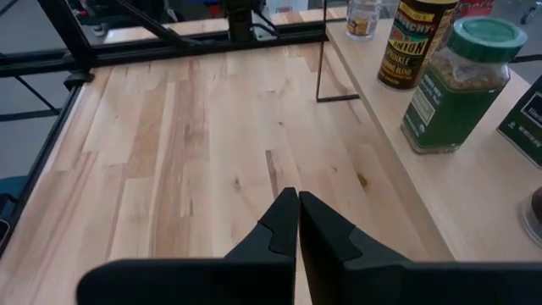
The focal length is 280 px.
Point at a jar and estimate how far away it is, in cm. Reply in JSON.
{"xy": [466, 77], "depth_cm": 19.2}
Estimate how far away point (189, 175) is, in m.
0.429
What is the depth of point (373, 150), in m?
0.451
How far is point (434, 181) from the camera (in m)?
0.235
